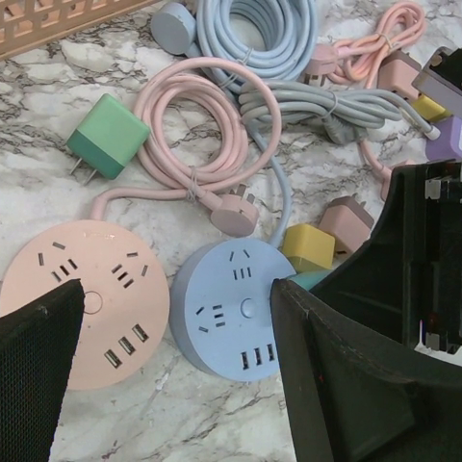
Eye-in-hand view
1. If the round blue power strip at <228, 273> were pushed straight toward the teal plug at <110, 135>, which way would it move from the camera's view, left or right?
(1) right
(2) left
2
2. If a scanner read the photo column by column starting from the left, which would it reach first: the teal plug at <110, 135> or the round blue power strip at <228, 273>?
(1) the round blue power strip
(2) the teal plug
2
